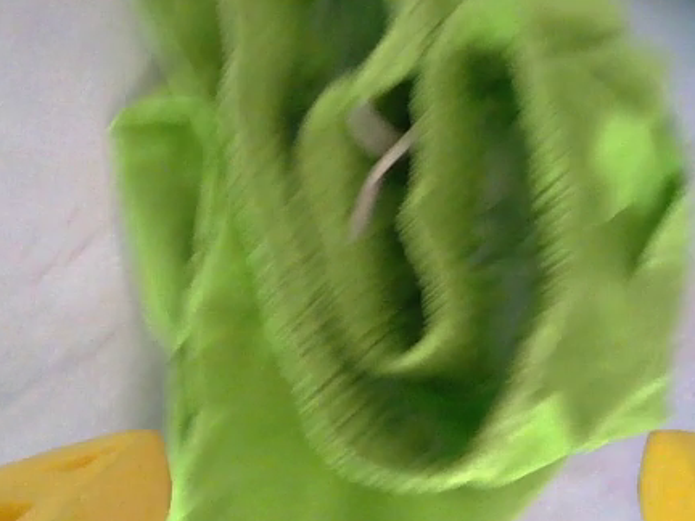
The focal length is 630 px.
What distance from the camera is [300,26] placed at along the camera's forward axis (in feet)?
0.65

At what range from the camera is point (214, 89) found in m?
0.19

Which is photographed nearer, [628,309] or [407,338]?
[407,338]

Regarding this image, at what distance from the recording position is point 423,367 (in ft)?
0.64

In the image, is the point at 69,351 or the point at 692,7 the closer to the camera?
the point at 69,351

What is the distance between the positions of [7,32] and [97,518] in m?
0.15

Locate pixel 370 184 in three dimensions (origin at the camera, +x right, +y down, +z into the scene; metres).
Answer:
(0.008, -0.025, 0.206)

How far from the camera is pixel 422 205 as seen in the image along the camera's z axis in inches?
7.95

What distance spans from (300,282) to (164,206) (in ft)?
0.15

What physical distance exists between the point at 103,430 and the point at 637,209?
0.23m

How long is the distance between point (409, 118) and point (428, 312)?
6.6 cm

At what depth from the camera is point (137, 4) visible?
0.20 meters

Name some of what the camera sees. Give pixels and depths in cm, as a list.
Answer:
- green shorts [409,208]: 20.6 cm

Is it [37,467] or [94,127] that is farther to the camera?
[94,127]

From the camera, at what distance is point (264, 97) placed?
0.19 m

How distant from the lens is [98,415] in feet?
0.64

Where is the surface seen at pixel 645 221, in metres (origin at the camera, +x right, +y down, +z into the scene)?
(0.133, -0.017, 0.272)

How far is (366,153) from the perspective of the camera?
206mm
